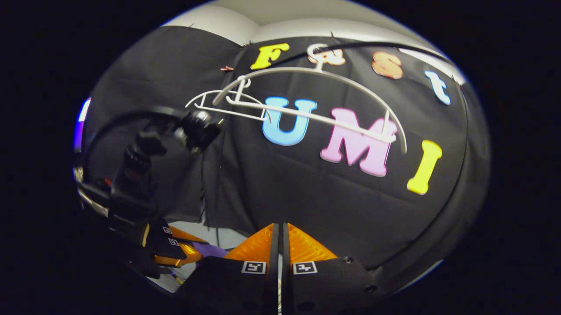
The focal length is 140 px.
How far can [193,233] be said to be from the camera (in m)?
1.05

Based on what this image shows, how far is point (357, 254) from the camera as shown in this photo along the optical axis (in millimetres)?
608

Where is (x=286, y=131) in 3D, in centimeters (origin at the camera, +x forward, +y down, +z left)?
(77.1, -18.8, -3.0)

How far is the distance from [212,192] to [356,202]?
3.367 feet

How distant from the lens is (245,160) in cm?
91.1

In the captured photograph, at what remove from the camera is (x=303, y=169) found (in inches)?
29.58

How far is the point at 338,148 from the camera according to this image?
25.69 inches

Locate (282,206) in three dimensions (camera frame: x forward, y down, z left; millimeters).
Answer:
(837, 327, -6)

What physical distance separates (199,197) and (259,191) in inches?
23.51

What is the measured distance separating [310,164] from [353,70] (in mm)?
664

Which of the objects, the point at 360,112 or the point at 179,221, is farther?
the point at 179,221

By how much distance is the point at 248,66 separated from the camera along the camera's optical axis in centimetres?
82.7

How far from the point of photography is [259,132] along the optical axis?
857 millimetres

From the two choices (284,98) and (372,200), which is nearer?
(372,200)

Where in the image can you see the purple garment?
(211, 251)

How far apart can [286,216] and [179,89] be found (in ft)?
4.25

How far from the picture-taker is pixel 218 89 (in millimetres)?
842

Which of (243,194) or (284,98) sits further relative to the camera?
(243,194)
